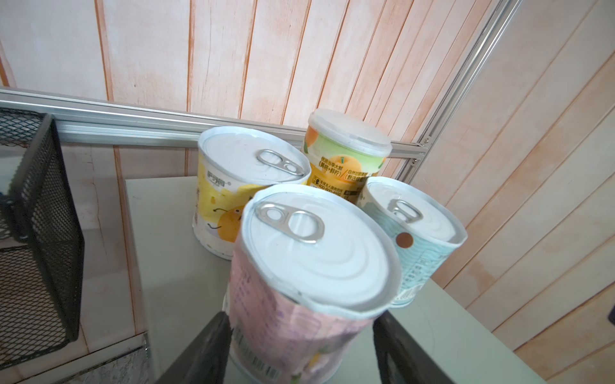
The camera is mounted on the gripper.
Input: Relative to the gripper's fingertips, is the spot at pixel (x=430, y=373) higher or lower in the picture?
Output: The spot at pixel (x=430, y=373) is lower in the picture.
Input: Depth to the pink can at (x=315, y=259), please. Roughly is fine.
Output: Roughly 9 centimetres.
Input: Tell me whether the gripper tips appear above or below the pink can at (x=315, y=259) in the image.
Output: In the image, the gripper tips are below the pink can at (x=315, y=259).
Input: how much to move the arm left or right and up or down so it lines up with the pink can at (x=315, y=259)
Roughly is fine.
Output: Just 1 centimetre right and 3 centimetres up.
